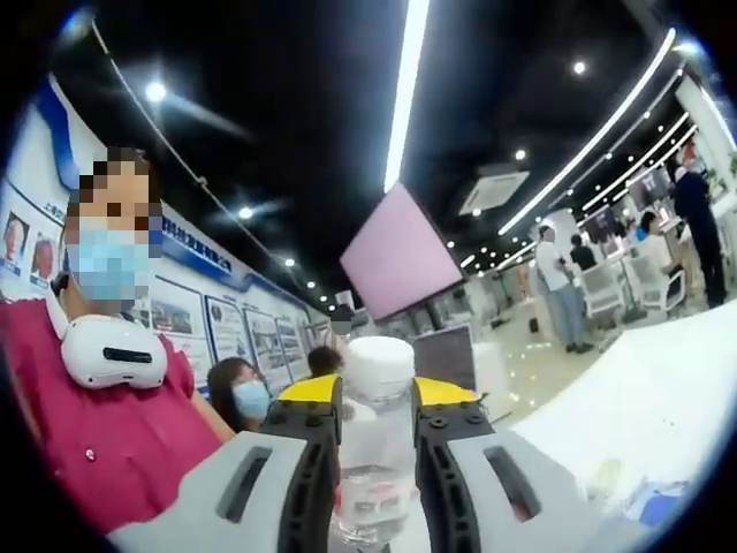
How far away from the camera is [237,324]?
2.22 metres

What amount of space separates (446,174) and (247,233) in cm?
261.7

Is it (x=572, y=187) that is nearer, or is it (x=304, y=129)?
(x=304, y=129)

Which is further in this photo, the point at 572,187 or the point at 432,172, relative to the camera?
the point at 572,187

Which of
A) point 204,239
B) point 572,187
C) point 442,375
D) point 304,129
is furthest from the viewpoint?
point 572,187

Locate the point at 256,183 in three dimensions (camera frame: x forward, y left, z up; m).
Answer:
(2.102, 1.157, 0.864)

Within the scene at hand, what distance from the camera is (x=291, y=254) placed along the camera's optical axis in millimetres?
3608

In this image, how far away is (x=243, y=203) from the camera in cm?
227.6

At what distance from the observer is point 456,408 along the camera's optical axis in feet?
0.25

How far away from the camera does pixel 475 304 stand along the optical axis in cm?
513.4

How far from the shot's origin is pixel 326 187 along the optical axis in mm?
2513

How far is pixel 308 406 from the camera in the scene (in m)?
0.08

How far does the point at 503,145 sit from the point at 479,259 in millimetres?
3091

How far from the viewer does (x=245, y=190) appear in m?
2.13

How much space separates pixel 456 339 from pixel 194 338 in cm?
173.2

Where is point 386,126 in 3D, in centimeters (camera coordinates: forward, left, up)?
(193.0, -11.5, 131.2)

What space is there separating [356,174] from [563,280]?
2788mm
